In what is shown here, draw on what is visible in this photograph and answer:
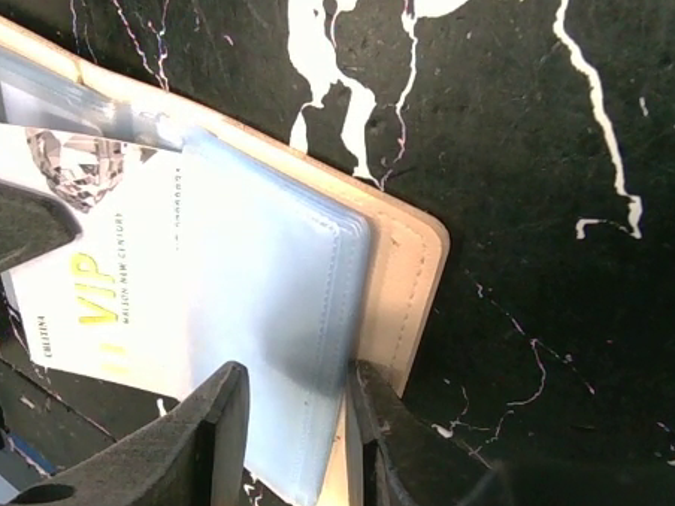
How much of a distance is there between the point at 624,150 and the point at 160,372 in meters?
0.142

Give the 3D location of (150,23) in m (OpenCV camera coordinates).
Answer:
(-0.042, -0.051, 0.146)

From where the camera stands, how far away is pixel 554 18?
9.6cm

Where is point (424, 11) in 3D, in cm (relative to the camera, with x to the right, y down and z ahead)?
(1.4, -3.9, 10.7)

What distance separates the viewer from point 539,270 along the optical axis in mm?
114

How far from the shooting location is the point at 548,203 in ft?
0.355

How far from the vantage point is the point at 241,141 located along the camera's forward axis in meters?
0.141

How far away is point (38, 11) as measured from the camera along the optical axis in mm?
169

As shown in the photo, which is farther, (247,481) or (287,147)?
(247,481)

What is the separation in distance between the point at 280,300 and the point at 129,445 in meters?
0.060

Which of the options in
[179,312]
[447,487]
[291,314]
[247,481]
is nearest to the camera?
[447,487]

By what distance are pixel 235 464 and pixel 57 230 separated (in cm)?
7.6

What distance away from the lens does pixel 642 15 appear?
3.52 inches

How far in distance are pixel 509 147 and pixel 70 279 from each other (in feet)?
0.411

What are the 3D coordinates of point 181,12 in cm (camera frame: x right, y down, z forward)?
(-3.3, -5.0, 14.0)

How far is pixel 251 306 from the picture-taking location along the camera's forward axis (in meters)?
0.153

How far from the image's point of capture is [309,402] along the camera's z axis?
6.07 inches

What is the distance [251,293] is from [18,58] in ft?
0.286

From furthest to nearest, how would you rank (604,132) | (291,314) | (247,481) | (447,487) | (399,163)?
(247,481) → (291,314) → (399,163) → (604,132) → (447,487)

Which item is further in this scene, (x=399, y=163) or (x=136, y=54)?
(x=136, y=54)

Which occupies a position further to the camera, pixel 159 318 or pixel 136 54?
pixel 159 318

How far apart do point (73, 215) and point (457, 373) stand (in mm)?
103

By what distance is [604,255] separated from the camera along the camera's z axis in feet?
0.348
